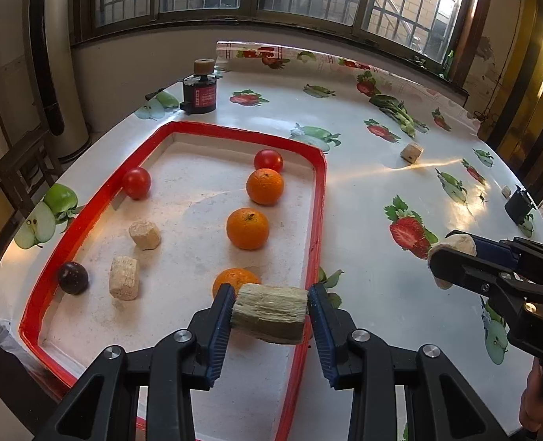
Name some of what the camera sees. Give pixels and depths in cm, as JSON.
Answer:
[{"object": "red-rimmed tray", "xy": [319, 221], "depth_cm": 20.3}, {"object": "dark plum", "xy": [73, 278], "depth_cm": 14.1}, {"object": "red label", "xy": [199, 91], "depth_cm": 34.1}]

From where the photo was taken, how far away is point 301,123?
1.266ft

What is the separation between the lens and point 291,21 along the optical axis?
3.479 ft

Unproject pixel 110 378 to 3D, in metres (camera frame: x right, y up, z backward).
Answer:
(-0.049, -0.048, -0.050)

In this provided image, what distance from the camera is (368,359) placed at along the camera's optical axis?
0.212ft

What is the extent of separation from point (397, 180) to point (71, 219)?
1.380ft

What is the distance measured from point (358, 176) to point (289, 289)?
0.788 feet

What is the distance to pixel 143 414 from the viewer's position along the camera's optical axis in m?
0.106

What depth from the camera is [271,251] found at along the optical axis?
20.9 centimetres

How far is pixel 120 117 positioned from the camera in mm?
1530

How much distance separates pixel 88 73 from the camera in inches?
47.30

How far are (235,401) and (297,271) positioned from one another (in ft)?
0.377

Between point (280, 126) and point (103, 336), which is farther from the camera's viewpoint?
point (280, 126)

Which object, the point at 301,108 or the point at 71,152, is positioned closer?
the point at 301,108

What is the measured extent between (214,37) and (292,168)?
1.327 metres

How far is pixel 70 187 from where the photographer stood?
209 millimetres

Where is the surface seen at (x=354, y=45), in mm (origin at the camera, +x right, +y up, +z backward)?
(450, 960, -1018)

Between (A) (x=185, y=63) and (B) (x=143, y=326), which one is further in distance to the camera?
(A) (x=185, y=63)
